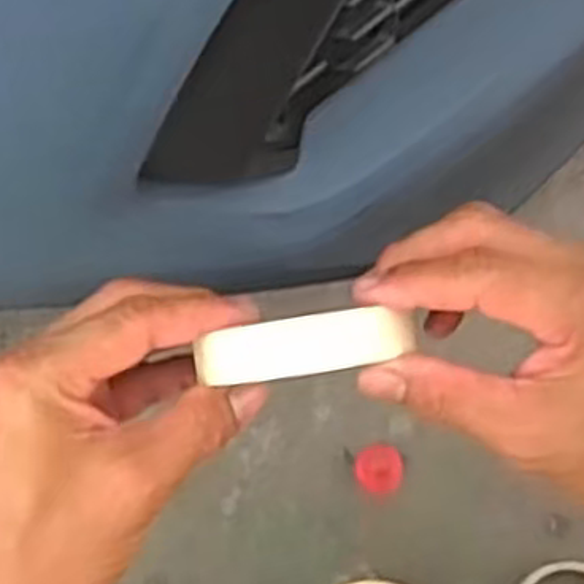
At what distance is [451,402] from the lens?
1.179ft

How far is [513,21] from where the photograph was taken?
0.60 metres

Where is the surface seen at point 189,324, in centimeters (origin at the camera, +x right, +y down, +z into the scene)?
(-3.5, 1.1, 35.3)

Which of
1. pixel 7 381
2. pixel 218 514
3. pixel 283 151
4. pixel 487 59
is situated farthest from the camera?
pixel 218 514

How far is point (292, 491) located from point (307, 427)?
47mm

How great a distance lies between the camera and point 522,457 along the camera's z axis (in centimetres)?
36.0

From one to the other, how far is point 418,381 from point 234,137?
0.14m

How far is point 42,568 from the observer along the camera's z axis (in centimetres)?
33.4

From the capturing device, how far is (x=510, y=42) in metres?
0.61

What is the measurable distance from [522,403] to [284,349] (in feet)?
0.28

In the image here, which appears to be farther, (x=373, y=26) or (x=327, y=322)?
(x=373, y=26)

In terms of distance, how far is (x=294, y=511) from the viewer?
75.0 centimetres

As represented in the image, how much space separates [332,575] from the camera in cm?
73.6

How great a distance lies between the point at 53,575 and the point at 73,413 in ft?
0.17

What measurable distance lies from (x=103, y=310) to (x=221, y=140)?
11.8cm

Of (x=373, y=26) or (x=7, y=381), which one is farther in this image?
(x=373, y=26)

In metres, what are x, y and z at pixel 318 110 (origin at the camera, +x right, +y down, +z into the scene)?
(0.014, -0.099, 0.553)

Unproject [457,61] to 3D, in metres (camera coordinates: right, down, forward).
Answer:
(0.097, -0.135, 0.594)

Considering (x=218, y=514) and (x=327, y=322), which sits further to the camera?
(x=218, y=514)

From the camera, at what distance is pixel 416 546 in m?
0.74

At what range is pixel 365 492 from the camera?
75.3 cm

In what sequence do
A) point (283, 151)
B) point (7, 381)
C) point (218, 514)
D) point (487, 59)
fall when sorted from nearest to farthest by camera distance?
1. point (7, 381)
2. point (283, 151)
3. point (487, 59)
4. point (218, 514)

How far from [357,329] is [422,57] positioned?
26.9 centimetres
